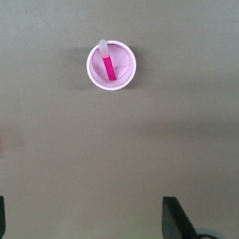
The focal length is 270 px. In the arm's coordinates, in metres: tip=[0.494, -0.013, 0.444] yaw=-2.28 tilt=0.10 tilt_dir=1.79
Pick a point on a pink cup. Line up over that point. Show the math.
Pink cup: at (124, 68)
Where the gripper would land: (108, 105)
Error right in the image: about 0.037 m
Error up in the image: about 0.080 m
Image right, in the arm's axes = (cos(yaw), sin(yaw)) = (cos(-2.28), sin(-2.28)) = (-0.651, -0.759)
Image up, in the arm's axes = (-sin(yaw), cos(yaw)) = (0.759, -0.651)
Move = error right * image right + error up * image up = 0.037 * (-0.651, -0.759) + 0.080 * (0.759, -0.651) = (0.037, -0.080) m
New position = tip + move = (0.494, -0.013) + (0.037, -0.080) = (0.531, -0.093) m
Distance to move = sqrt(0.037^2 + (-0.080)^2) = 0.088 m
Lined up already (within 0.02 m)? 0.088 >= 0.02, so no
